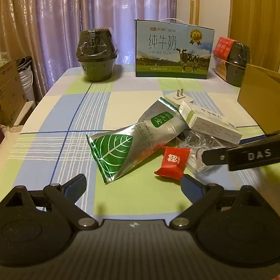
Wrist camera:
the milk carton at column 174, row 49 depth estimate: 459 millimeters
the surface at column 217, row 50 depth estimate: 531 millimeters
the surface at column 232, row 76 depth estimate: 498 millimeters
